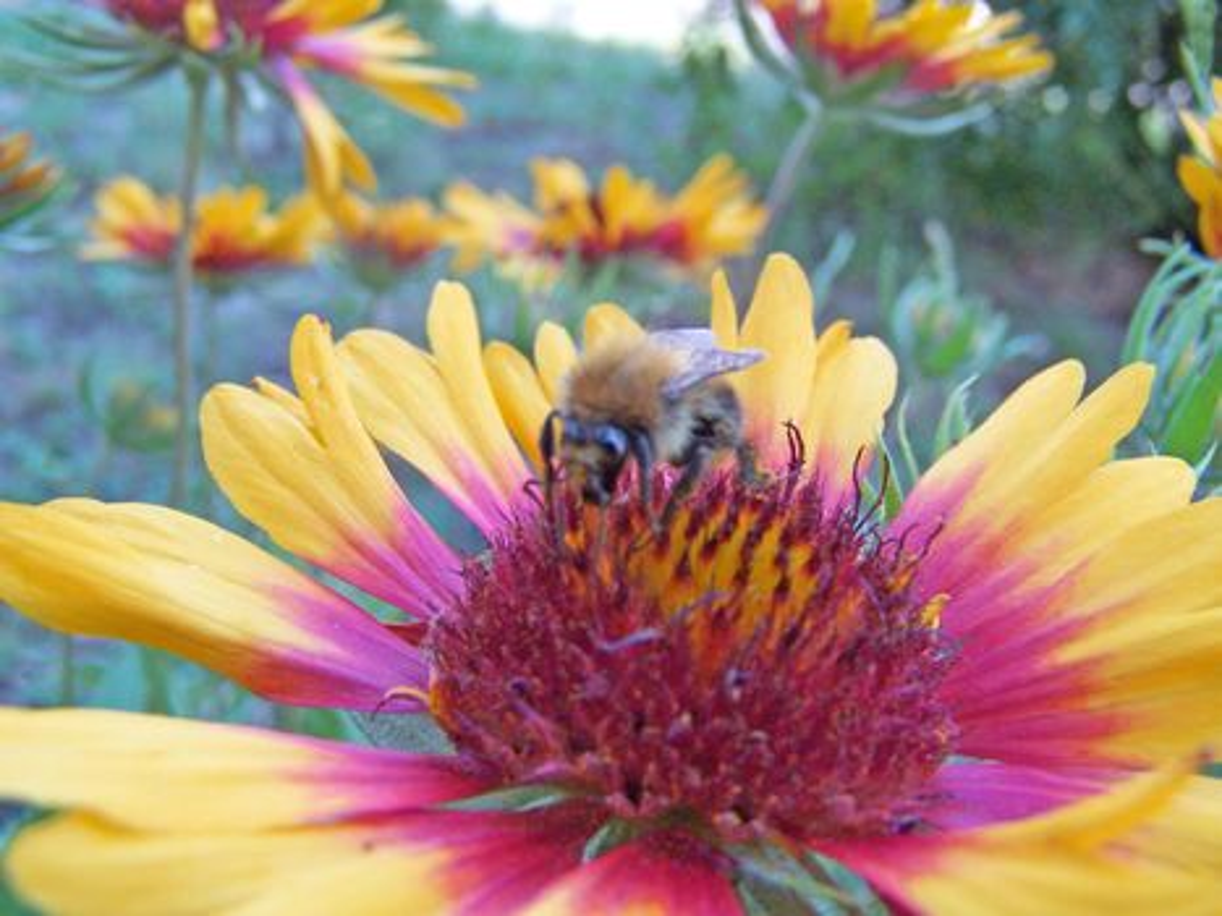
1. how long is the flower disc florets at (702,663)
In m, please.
0.029 m
